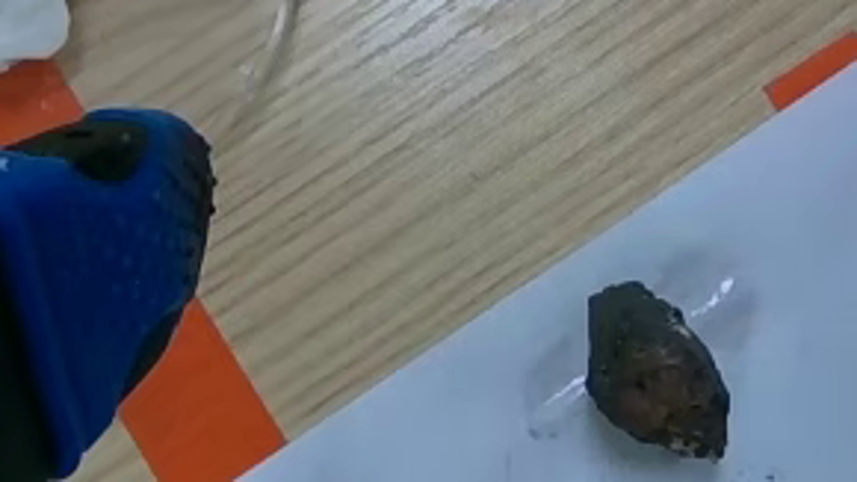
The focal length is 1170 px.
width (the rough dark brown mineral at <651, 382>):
2cm.
